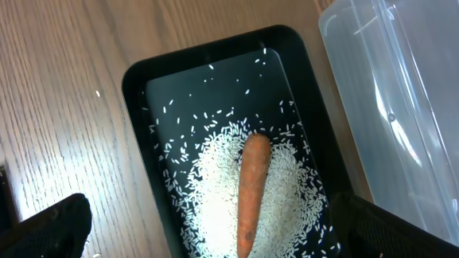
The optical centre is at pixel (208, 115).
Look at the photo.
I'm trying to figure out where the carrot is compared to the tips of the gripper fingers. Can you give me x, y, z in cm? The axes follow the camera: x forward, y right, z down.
(16.4, 5.0, -0.2)

